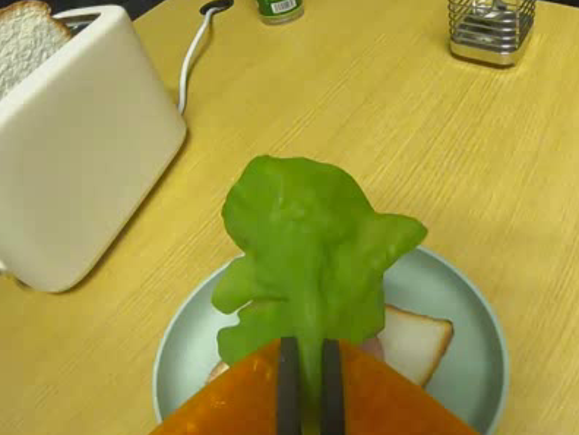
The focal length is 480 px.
**If you measured from the camera, would the cream toaster at (57, 163) or the pale green plate at (477, 344) be closer?**
the pale green plate

**If you measured from the camera, would the point at (414, 416) or the point at (550, 50) be closer?**
the point at (414, 416)

**If you measured from the camera, would the point at (15, 107) or the point at (312, 356) be closer?**
the point at (312, 356)

**If you measured from the camera, would the point at (377, 43) or the point at (549, 94) be closer?**
the point at (549, 94)

